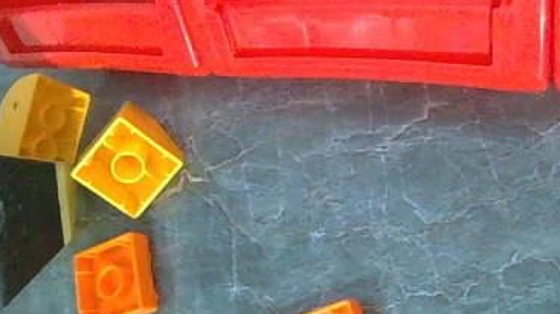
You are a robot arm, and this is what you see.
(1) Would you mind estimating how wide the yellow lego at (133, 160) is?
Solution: 3.2 centimetres wide.
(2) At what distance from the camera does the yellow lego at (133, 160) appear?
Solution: It's roughly 24.8 centimetres from the lens.
